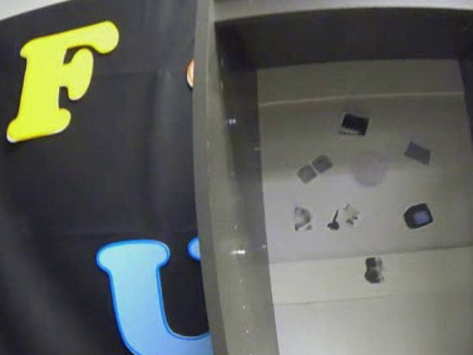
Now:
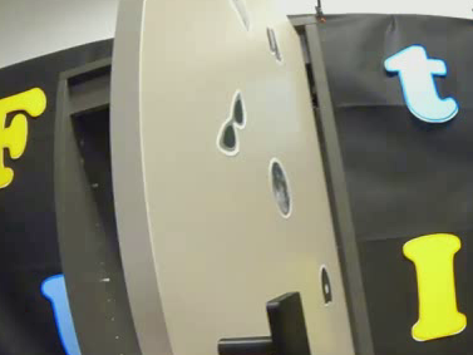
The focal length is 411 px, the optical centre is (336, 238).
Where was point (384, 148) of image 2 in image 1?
out of view
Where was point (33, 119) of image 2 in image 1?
[101, 56]
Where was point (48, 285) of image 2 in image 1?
[108, 253]
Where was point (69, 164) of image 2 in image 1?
[212, 87]
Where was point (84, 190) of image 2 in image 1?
[221, 124]
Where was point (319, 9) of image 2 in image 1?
out of view
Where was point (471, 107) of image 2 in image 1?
out of view
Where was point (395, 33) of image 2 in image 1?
out of view
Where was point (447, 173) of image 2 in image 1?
out of view
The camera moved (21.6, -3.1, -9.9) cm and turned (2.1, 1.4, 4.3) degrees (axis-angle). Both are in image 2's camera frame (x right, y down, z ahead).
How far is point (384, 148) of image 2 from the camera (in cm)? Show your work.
In image 1: out of view, so can't triangulate
Depth by eye: about 103.0 cm
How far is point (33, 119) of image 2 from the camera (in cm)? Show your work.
In image 1: (101, 56)
Lens distortion: too large to triangulate
Depth by eye: about 76.7 cm
